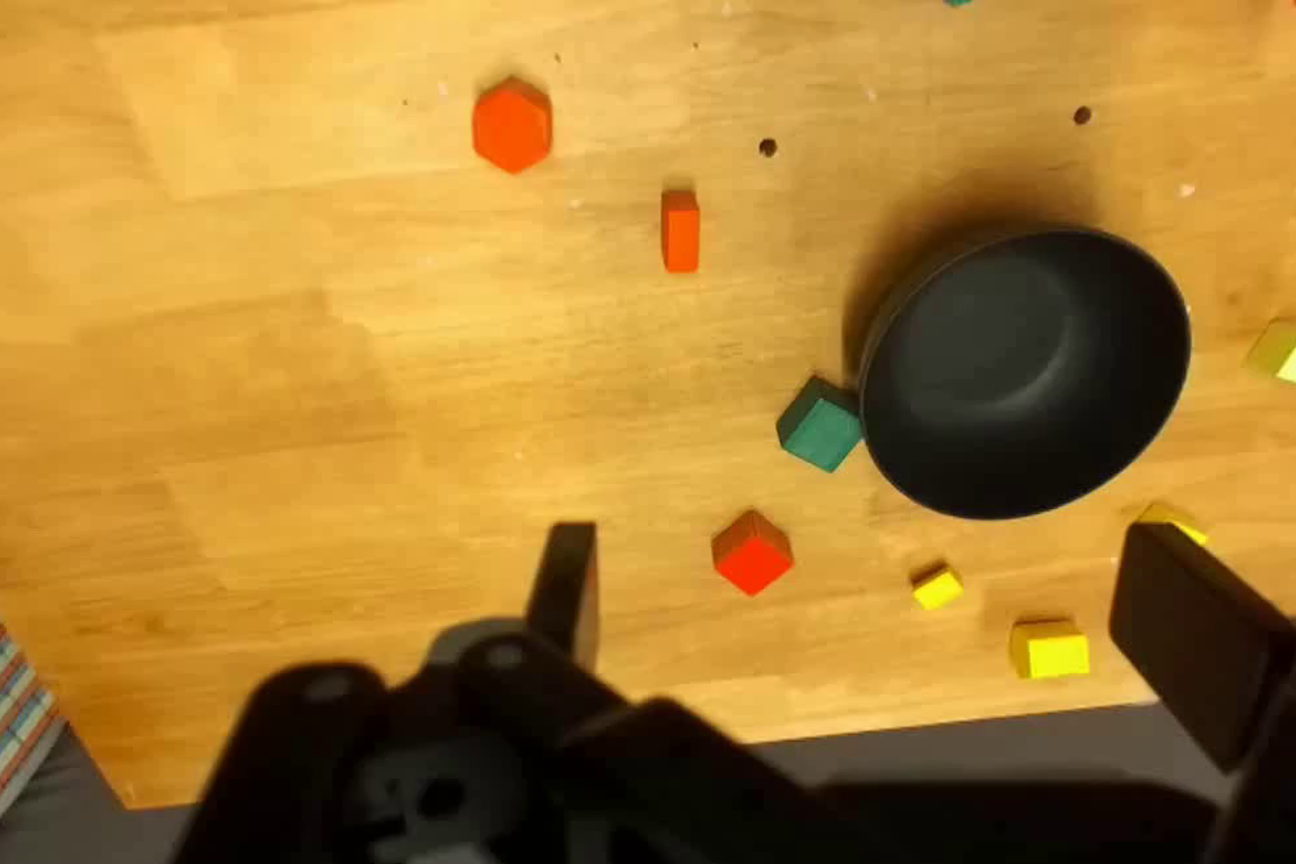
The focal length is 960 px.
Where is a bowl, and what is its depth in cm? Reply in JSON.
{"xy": [1019, 375], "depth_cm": 56.3}
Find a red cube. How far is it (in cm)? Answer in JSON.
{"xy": [755, 555], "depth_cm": 59.9}
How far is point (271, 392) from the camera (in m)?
0.55
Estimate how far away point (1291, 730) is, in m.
0.09
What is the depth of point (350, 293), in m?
0.52
